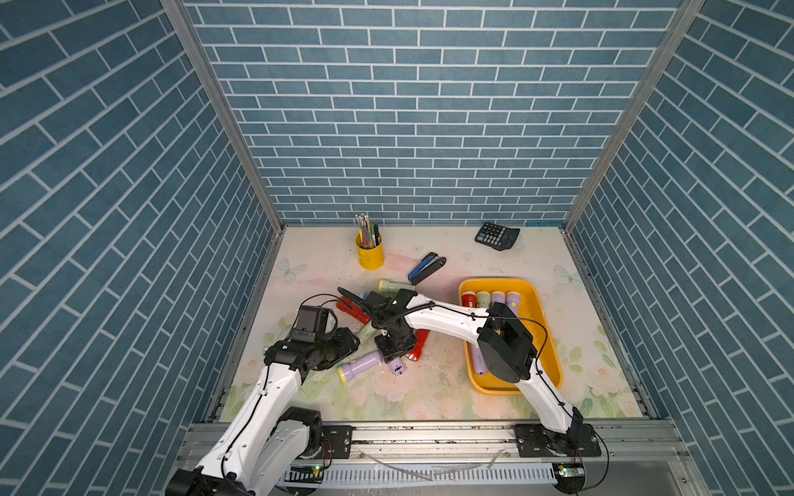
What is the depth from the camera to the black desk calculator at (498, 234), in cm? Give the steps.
Edges: (481, 226), (514, 243)
Real span ≈ 14.5 cm
Span in the image = √((514 - 481)² + (243 - 226)²) = 37 px
Focal length ≈ 300 px
Depth = focal length × real span / span in the image = 300 × 14.5 / 37 = 117.6 cm
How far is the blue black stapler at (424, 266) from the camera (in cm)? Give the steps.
Edges: (407, 276), (442, 255)
Real span ≈ 14.9 cm
Span in the image = √((442 - 407)² + (276 - 255)²) = 41 px
Depth = focal length × real span / span in the image = 300 × 14.9 / 41 = 109.0 cm
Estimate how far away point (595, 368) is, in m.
0.878
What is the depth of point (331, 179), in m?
1.114
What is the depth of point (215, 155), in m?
0.886
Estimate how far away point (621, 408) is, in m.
0.810
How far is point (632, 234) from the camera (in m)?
0.929
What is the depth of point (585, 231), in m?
1.179
